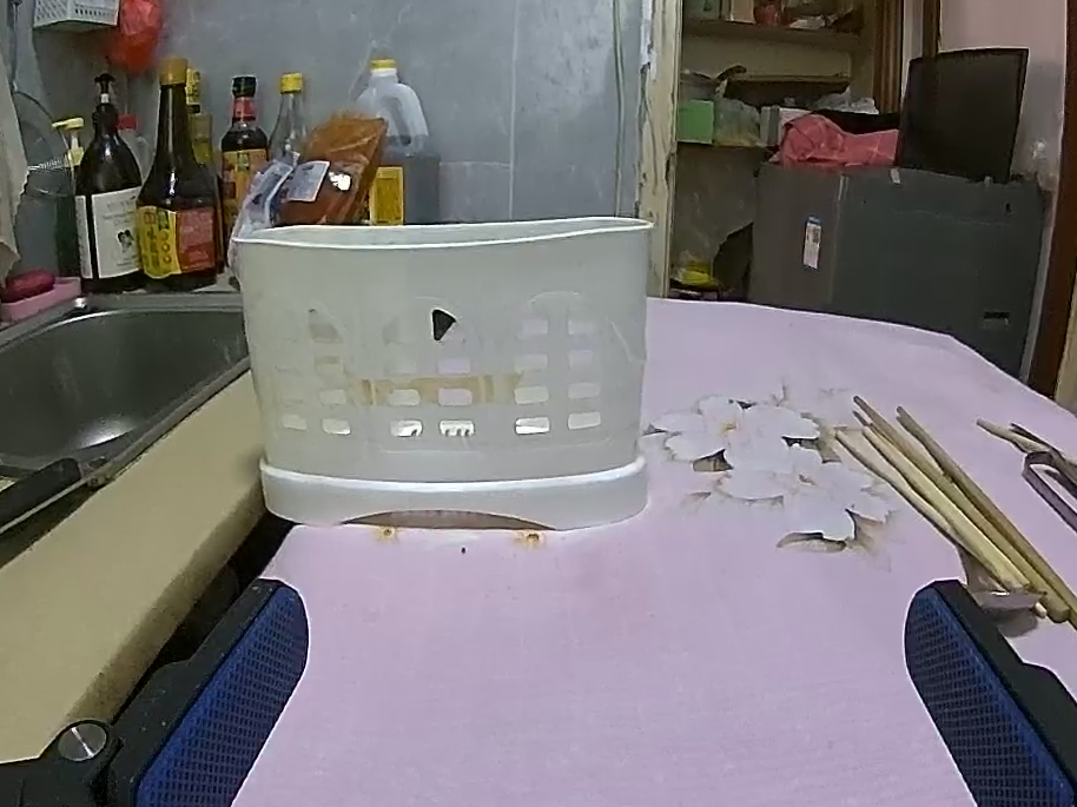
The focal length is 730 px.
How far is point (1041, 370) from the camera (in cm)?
107.5
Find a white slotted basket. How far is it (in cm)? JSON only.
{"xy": [428, 366], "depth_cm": 29.0}
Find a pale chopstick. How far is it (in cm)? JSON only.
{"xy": [1017, 542], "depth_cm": 29.6}
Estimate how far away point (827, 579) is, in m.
0.280
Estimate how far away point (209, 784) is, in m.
0.071
